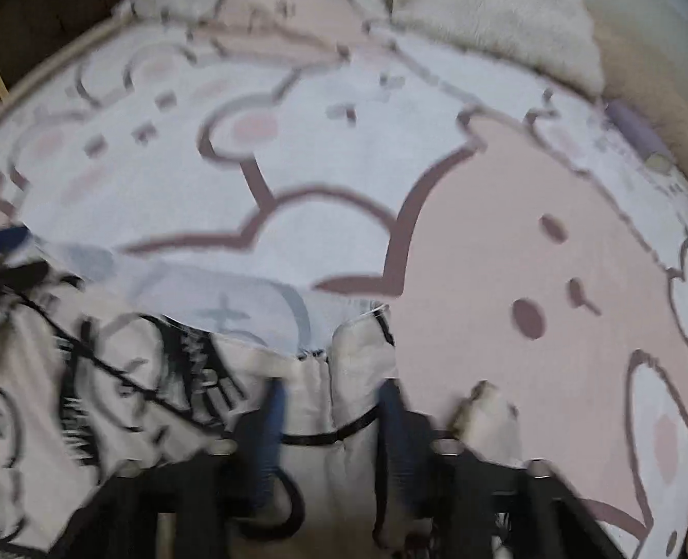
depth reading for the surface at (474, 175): 21.6 cm
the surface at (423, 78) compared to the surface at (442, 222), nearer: the surface at (442, 222)
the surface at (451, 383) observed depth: 13.9 cm
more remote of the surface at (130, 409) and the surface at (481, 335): the surface at (481, 335)
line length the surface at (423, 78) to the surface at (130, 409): 38.8 cm
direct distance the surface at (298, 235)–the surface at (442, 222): 8.8 cm
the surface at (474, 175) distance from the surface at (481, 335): 12.8 cm
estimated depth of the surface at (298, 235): 17.6 cm
